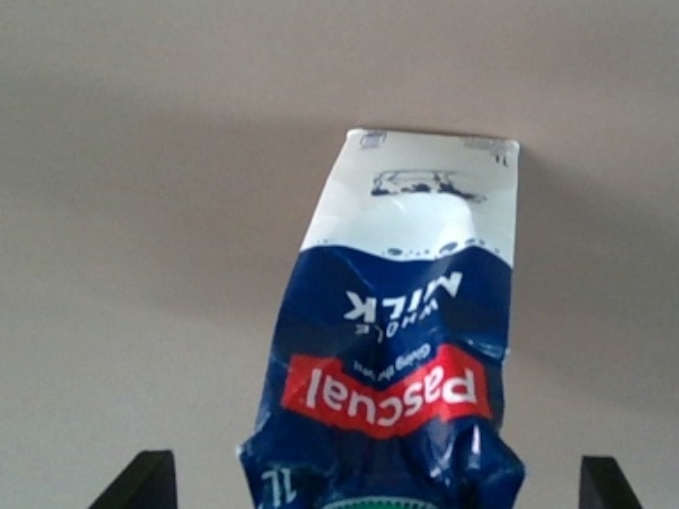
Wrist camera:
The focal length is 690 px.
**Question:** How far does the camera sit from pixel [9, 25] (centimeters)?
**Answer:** 31.0 centimeters

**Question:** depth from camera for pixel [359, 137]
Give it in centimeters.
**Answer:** 28.7 centimeters

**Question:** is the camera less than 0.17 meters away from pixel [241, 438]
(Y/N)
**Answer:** N

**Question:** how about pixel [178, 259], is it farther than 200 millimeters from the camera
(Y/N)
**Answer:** Y

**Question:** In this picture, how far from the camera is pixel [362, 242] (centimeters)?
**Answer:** 20.3 centimeters

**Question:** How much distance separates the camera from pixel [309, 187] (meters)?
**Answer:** 0.317 meters

